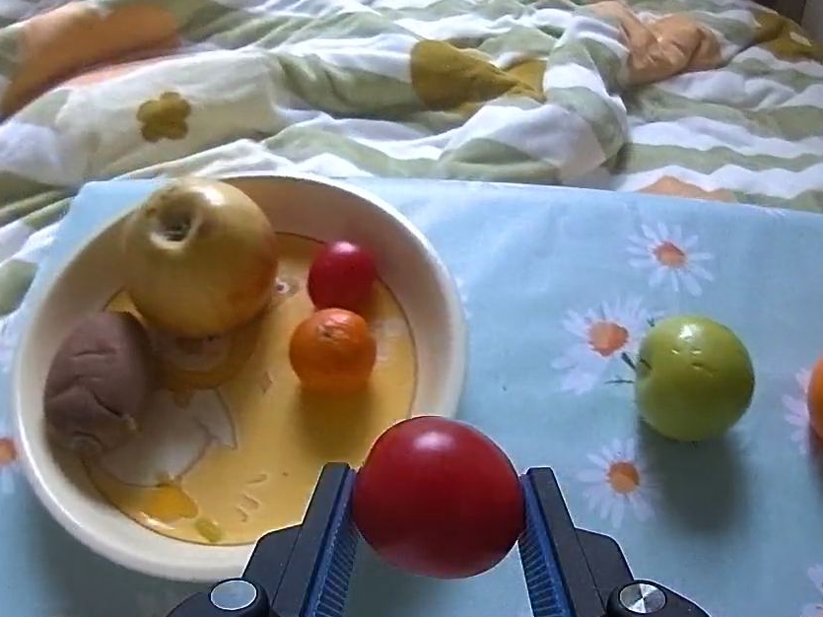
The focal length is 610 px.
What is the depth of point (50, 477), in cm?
19.8
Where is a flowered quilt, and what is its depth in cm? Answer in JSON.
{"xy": [484, 65], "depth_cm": 68.7}
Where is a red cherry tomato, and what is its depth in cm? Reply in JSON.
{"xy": [435, 501], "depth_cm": 10.4}
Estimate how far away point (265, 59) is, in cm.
66.1
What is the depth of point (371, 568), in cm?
22.1
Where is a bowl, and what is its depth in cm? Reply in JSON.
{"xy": [304, 207], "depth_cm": 29.6}
